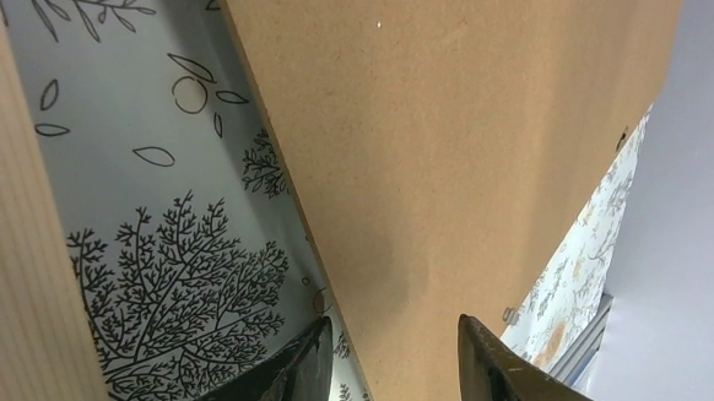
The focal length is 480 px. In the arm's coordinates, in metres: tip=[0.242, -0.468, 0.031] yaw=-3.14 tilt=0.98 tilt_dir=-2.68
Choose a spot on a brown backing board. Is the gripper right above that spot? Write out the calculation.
Brown backing board: at (448, 110)
Going straight down, the gripper lands at: (369, 321)
Gap right in the picture ≈ 0.043 m
Gap up in the picture ≈ 0.059 m
Picture right, in the arm's axes = (cos(yaw), sin(yaw)) = (cos(-3.14), sin(-3.14)) = (-1.000, -0.002)
Picture up, in the arm's axes = (-sin(yaw), cos(yaw)) = (0.002, -1.000)
Move = gap right × picture right + gap up × picture up = 0.043 × (-1.000, -0.002) + 0.059 × (0.002, -1.000) = (-0.043, -0.059) m
Goal = tip + move = (0.242, -0.468) + (-0.043, -0.059) = (0.199, -0.527) m
Distance to move = √((-0.043)² + (-0.059)²) = 0.073 m
Lined up (within 0.02 m)? 0.073 ≥ 0.02, so no
